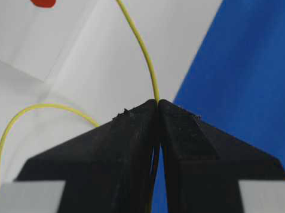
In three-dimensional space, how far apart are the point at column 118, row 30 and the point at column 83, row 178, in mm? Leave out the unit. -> 205
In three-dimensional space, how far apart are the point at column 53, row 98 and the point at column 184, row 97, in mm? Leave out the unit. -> 96
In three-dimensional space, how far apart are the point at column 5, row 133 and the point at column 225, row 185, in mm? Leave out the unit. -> 185
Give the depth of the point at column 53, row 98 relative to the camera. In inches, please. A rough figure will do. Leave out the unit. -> 10
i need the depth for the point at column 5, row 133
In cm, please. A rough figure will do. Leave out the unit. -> 23
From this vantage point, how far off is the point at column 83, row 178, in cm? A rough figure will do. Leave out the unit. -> 7
